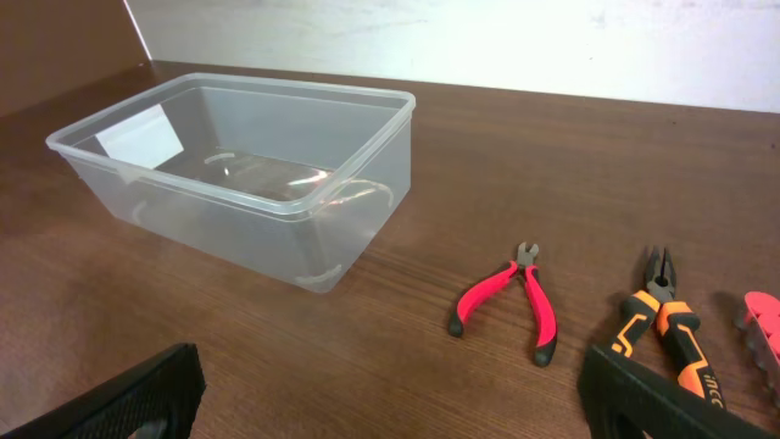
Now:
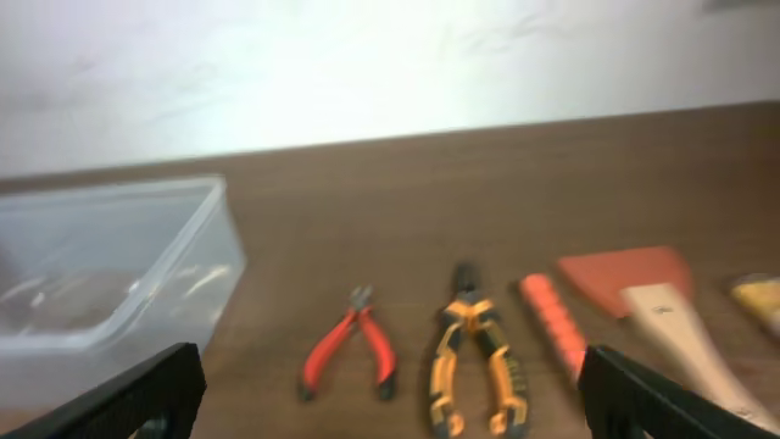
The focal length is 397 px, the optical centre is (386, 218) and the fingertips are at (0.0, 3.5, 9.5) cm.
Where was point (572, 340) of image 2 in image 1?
out of view
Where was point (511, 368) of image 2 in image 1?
[708, 388]
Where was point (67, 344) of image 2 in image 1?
[268, 208]
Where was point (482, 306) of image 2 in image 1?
[676, 307]
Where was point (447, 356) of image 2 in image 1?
[624, 347]
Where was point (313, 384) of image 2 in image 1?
[464, 322]
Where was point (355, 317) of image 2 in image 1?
[517, 272]
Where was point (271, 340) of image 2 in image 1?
[424, 266]
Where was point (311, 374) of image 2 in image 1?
[464, 313]
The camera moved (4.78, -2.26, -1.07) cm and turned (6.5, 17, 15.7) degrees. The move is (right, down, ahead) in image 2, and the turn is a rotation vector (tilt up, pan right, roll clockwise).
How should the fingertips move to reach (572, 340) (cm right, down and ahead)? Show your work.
Same point in image 1: out of view, so can't triangulate
Depth ≈ 26.7 cm
Right of the camera = (x - centre x) · depth / focal length = (572 - 386) · 26.7 / 397 = 12.5 cm
Down from the camera = (y - centre y) · depth / focal length = (340 - 218) · 26.7 / 397 = 8.2 cm
From the fingertips = (right, down, depth) - fingertips = (12.5, 8.2, 26.7) - (0.0, 3.5, 9.5) = (12.5, 4.7, 17.2) cm
Would the fingertips close on that exact spot? no
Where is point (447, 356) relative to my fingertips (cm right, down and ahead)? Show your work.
Same point in image 1: (624, 347)
Lens distortion: small
With the camera's turn undone = (624, 347) rotated by (-6.5, -17, -15.7) degrees = (519, 329)
Shift in x = 519 - 447 = 72 px
Pixels from centre = 519 - 386 = 133 px
Depth = (focal length · move right - pixels from centre · move ahead) / shift = (397 · 4.78 - 133 · (-1.07)) / 72 = (1897.66 - (-142.31)) / 72 = 2039.97 / 72 = 28.3 cm
Right of the camera = (x - centre x) · depth / focal length = (447 - 386) · 28.3 / 397 = 4.3 cm
Down from the camera = (y - centre y) · depth / focal length = (356 - 218) · 28.3 / 397 = 9.8 cm
From the fingertips = (right, down, depth) - fingertips = (4.3, 9.8, 28.3) - (0.0, 3.5, 9.5) = (4.3, 6.3, 18.8) cm
Would the fingertips close on that exact spot? no
